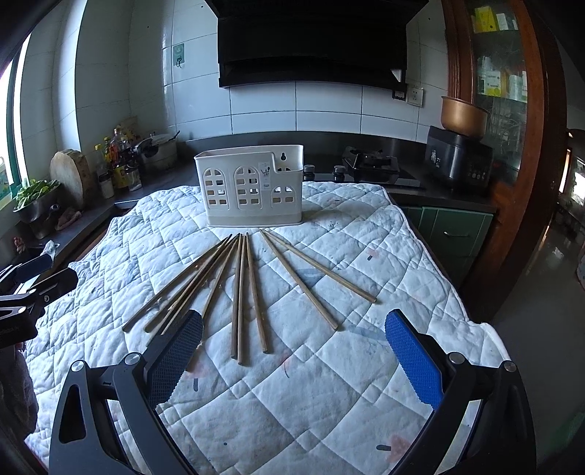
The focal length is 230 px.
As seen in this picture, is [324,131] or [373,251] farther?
[324,131]

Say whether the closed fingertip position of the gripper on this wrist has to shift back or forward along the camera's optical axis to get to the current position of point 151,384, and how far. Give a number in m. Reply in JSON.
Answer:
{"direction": "back", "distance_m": 0.074}

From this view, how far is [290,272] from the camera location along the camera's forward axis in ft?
1.029

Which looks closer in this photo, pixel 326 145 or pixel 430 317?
pixel 430 317

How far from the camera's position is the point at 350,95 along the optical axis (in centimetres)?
89.2

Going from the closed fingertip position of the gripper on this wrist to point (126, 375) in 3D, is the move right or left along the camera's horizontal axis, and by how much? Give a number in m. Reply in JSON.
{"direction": "left", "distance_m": 0.057}

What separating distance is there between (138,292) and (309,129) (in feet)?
3.418

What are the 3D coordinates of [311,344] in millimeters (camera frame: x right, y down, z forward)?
(21, 102, 224)

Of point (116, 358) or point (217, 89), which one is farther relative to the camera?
point (217, 89)

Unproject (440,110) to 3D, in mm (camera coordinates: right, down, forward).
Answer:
(820, -765, 860)

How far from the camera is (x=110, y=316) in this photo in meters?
0.234

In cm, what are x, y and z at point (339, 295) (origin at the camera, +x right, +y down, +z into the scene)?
(6.1, 6.0, 28.1)

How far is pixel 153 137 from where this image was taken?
83.3 cm

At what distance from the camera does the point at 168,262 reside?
33.5cm

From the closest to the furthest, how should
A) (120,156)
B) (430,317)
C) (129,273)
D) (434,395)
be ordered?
(434,395), (430,317), (129,273), (120,156)

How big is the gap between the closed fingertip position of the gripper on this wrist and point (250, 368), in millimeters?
116

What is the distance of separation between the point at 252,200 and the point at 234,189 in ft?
0.123

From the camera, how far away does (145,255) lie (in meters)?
0.357

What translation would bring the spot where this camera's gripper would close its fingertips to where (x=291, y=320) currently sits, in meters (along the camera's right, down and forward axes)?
(-0.002, 0.046, 0.120)

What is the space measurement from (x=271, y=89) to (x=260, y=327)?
1.084 metres

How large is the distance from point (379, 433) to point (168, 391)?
17.9 cm

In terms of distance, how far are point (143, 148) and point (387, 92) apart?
1.197 meters

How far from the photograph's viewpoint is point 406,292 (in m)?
0.275

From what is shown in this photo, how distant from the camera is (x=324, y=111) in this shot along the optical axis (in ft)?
3.131

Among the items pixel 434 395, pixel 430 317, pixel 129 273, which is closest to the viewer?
pixel 434 395

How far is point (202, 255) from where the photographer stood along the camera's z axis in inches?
13.50

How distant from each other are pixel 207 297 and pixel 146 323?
93mm
